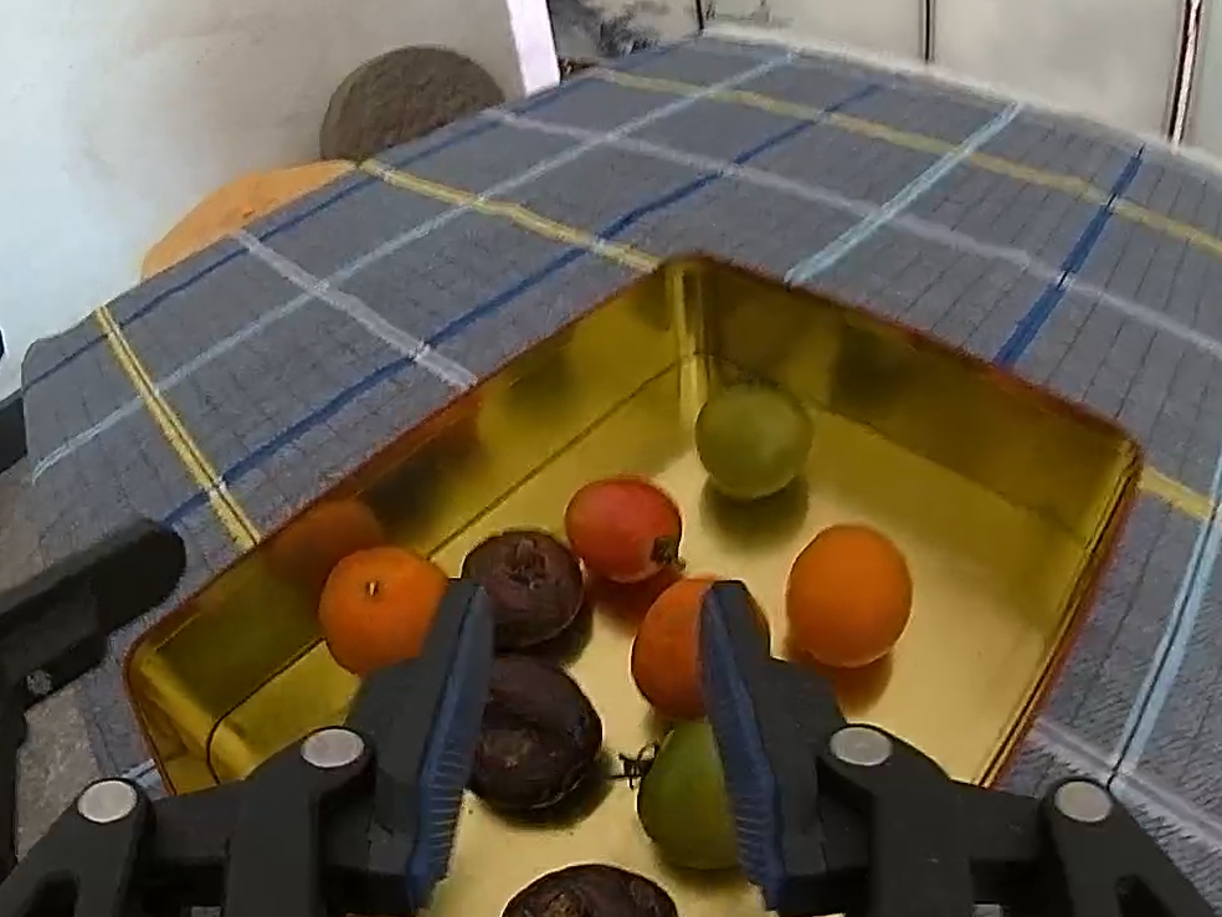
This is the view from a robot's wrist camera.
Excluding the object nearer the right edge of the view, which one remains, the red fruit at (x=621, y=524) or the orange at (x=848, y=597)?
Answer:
The red fruit
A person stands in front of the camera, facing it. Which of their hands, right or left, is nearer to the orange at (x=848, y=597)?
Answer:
Left
